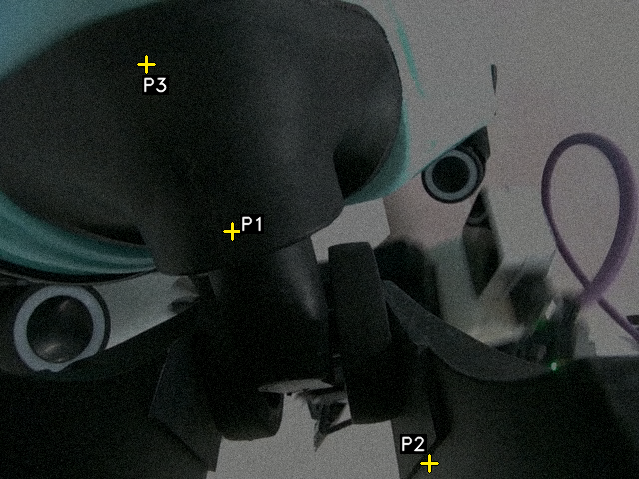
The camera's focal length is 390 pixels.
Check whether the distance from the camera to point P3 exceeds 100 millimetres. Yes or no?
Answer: No
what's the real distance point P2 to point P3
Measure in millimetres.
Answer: 96 millimetres
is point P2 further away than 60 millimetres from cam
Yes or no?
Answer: Yes
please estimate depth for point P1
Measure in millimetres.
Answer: 78 millimetres
